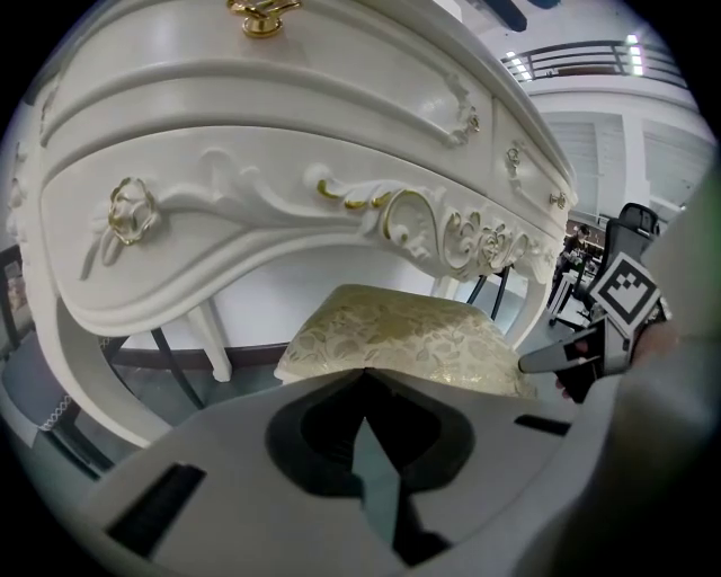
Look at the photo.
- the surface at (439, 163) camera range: 9.4cm
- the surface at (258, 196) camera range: 6.1cm
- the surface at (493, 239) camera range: 14.4cm
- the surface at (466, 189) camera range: 11.1cm
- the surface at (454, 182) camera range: 10.4cm
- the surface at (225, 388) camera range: 49.1cm
